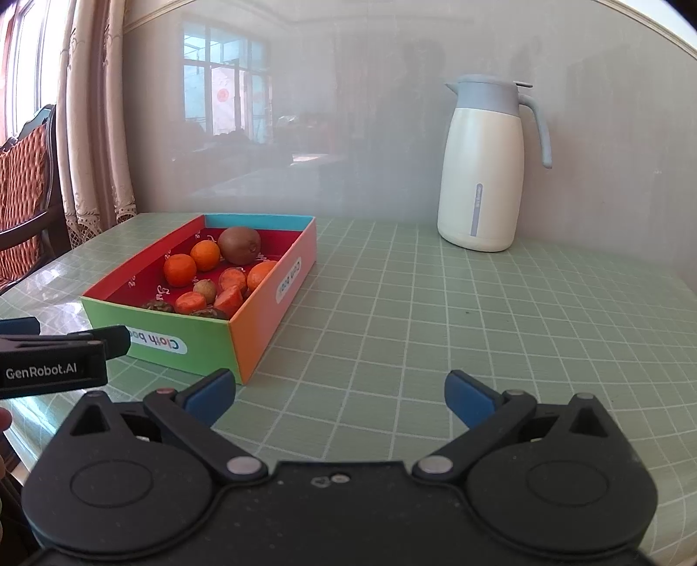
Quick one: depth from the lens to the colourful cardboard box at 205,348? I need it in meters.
0.214 meters.
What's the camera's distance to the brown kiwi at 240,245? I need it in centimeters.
38.6 centimeters.
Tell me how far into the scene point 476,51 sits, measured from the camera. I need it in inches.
16.0 inches.
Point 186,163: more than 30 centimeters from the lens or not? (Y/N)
Y.
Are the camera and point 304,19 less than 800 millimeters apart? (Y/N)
Y.
